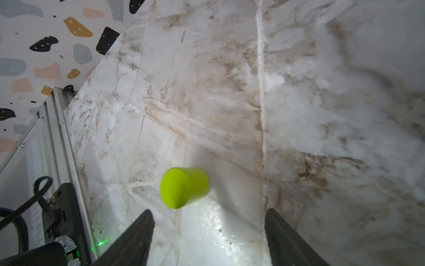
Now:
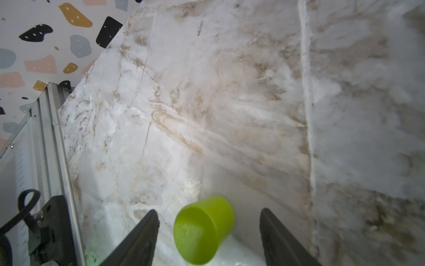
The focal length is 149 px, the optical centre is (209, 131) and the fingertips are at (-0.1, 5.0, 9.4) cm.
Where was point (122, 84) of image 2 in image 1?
[119, 85]
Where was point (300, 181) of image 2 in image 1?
[256, 150]
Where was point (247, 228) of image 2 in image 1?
[218, 189]
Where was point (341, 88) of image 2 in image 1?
[284, 80]
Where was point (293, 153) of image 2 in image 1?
[251, 130]
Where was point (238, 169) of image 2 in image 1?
[212, 146]
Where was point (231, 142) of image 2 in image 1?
[206, 126]
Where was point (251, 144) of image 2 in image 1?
[221, 126]
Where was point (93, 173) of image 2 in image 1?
[97, 161]
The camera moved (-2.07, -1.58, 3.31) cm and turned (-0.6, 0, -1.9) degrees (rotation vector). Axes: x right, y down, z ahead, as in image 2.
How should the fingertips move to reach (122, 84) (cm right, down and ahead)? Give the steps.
In image 1: (119, 85)
Lens distortion: small
Without the rotation = (119, 85) rotated by (0.6, 0, 1.9) degrees = (120, 80)
Disparity in y = 80 − 84 = -4 px, too small to triangulate
Estimated depth ≈ 20.1 cm
Right of the camera ≈ -11.8 cm
Down from the camera ≈ -6.0 cm
From the fingertips = (right, down, depth) − fingertips = (-11.8, -6.0, 20.1) − (-0.1, 5.0, 9.4) = (-11.7, -11.0, 10.7) cm
Between the fingers? no
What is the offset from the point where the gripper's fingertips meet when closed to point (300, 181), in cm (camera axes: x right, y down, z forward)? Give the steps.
In image 1: (256, 150)
Lens distortion: small
Without the rotation = (256, 150) rotated by (0.6, 0, 1.9) degrees = (255, 150)
Disparity in x = 255 − 300 = -45 px
Pixels from centre = 255 − 209 = 46 px
Depth = (focal length × move right − pixels from centre × move ahead) ÷ disparity = (149 × (-2.07) − 46 × 3.31) ÷ (-45) = (-308.43 − 152.26) ÷ (-45) = -460.69 ÷ (-45) = 10.2 cm
Right of the camera ≈ 6.3 cm
Down from the camera ≈ 3.2 cm
From the fingertips = (right, down, depth) − fingertips = (6.3, 3.2, 10.2) − (-0.1, 5.0, 9.4) = (6.4, -1.8, 0.8) cm
Between the fingers? no
